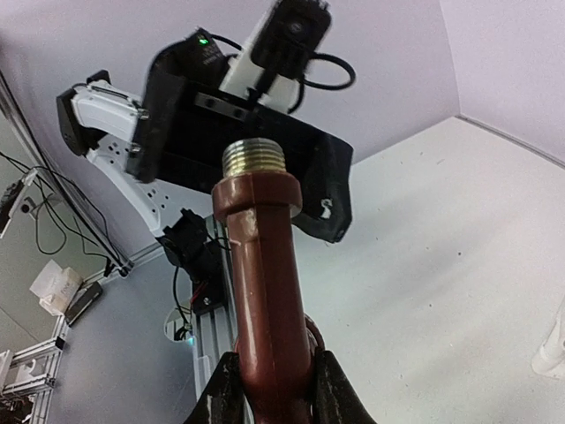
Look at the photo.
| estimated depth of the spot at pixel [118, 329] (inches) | 23.4 |
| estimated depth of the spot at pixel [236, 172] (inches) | 3.4 |
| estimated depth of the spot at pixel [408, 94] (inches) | 28.6 |
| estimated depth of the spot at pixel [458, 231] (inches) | 18.2 |
